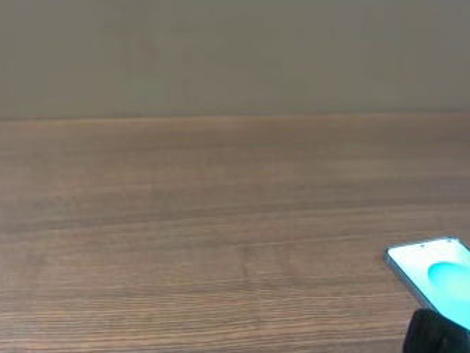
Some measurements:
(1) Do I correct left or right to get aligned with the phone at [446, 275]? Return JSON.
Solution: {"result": "right"}
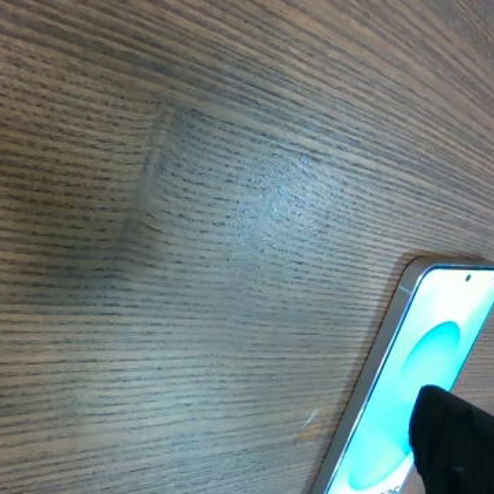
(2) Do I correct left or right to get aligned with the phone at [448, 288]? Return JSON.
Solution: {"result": "right"}
